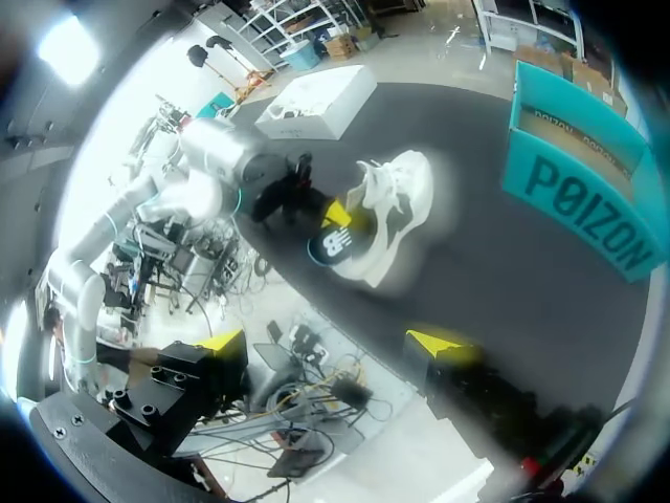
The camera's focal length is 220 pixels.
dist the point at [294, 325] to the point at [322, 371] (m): 0.32
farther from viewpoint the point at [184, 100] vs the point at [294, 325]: point at [184, 100]
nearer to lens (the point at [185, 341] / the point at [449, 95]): point at [449, 95]
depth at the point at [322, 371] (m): 1.06
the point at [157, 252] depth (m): 1.80
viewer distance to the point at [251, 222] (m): 0.67
